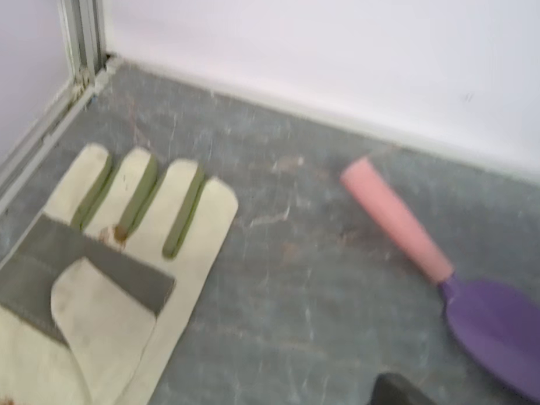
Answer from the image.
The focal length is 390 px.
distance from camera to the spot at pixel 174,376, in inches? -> The depth is 9.8 in.
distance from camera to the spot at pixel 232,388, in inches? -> The depth is 10.1 in.
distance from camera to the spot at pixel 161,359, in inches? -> The depth is 9.7 in.
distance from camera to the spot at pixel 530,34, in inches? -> The depth is 15.5 in.
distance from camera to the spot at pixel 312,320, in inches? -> The depth is 11.7 in.
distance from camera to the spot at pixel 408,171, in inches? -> The depth is 16.3 in.
